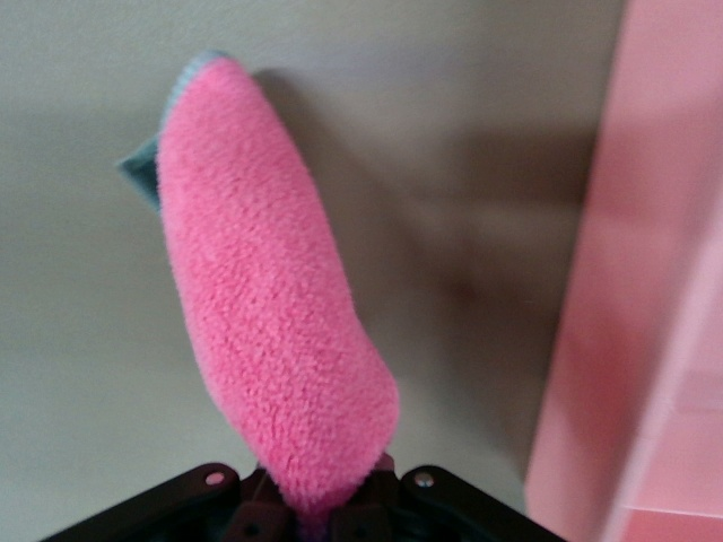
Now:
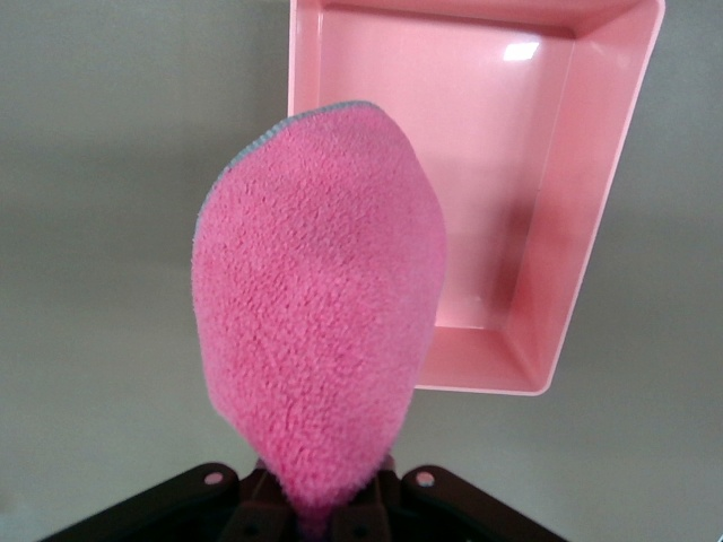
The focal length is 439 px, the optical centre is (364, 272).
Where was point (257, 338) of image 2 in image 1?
moved
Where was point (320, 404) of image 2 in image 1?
moved
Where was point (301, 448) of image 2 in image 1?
moved
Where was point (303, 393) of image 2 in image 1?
moved
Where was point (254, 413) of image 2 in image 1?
moved
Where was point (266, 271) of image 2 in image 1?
moved
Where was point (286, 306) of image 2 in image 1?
moved
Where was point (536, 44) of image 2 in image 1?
out of view
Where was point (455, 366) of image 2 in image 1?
out of view
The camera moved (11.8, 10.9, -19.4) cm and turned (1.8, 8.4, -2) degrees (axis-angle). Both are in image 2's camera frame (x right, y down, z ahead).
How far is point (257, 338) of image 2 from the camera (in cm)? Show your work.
In image 1: it moved, so can't triangulate
Estimated depth ≈ 11.0 cm
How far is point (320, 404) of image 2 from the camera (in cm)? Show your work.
In image 1: it moved, so can't triangulate
Estimated depth ≈ 10.5 cm
